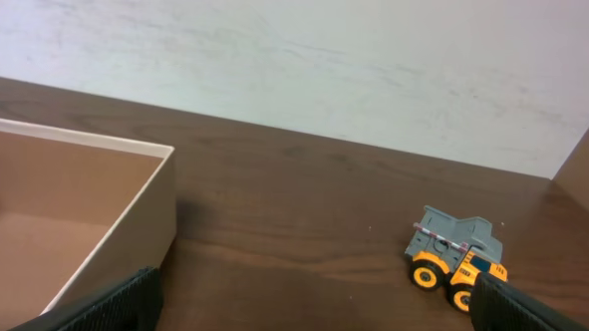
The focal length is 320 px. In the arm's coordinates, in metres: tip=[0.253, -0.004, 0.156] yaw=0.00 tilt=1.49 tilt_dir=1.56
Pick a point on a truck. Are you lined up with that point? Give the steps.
Truck: at (454, 249)
Spot straight below the gripper: below the image
Offset right in the image ≈ 0.155 m
Offset up in the image ≈ 0.173 m
Image right, in the arm's axes = (cos(yaw), sin(yaw)) = (cos(0.00), sin(0.00)) = (1.000, 0.000)
Image up, in the arm's axes = (-sin(yaw), cos(yaw)) = (0.000, 1.000)
Move = offset right × image right + offset up × image up = 0.155 × (1.000, 0.000) + 0.173 × (0.000, 1.000) = (0.155, 0.173) m
Goal = tip + move = (0.253, -0.004) + (0.155, 0.173) = (0.408, 0.169) m
Distance to move = √(0.155² + 0.173²) = 0.232 m
Lined up (within 0.02 m)? 0.232 ≥ 0.02, so no
